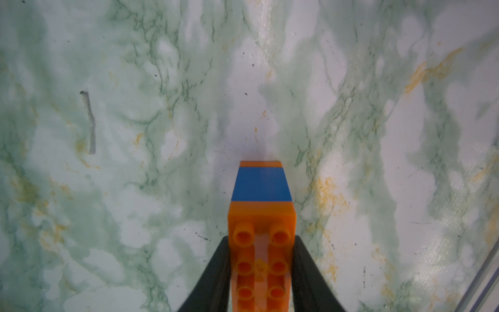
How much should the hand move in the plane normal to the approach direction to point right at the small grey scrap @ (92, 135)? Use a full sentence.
It's 0.114 m to the left and 0.040 m up in the gripper's frame.
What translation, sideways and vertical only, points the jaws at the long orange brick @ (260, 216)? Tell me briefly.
Shift it 0.001 m to the right and 0.028 m up.
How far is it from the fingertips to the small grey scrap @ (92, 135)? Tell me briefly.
Roughly 0.130 m.
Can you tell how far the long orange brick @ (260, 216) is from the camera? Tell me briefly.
It's roughly 0.076 m from the lens.
